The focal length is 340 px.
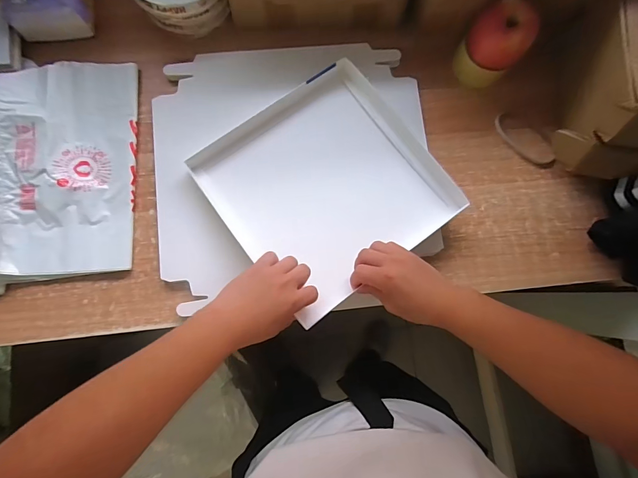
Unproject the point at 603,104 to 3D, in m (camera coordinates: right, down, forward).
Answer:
(0.371, -0.176, 0.452)

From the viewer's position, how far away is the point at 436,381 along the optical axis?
125.2 centimetres

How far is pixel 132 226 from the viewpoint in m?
0.477

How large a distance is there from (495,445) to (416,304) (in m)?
1.005

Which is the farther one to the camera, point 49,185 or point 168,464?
point 168,464

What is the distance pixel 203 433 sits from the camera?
0.680 meters

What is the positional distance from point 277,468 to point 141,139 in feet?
1.488

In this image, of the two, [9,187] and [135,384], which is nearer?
[135,384]

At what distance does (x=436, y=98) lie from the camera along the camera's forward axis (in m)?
0.541

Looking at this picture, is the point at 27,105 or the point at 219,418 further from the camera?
the point at 219,418

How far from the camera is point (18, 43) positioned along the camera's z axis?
0.490m

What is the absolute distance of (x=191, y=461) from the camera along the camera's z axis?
68.6 centimetres

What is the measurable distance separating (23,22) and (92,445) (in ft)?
1.820

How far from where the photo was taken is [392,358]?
1335 millimetres

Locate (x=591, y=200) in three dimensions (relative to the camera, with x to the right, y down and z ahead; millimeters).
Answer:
(423, -59, 536)

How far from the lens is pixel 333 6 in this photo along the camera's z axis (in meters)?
0.489

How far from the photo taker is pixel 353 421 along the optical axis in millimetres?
399

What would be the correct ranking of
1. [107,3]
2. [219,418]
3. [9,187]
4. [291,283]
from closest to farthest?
[291,283]
[9,187]
[107,3]
[219,418]

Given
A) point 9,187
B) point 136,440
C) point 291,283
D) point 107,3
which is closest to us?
point 136,440

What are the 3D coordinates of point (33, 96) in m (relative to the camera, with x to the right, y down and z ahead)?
(-0.394, -0.197, 0.470)

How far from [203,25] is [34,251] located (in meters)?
0.404

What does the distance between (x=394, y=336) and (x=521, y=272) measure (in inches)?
35.34

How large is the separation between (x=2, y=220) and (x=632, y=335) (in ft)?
3.118
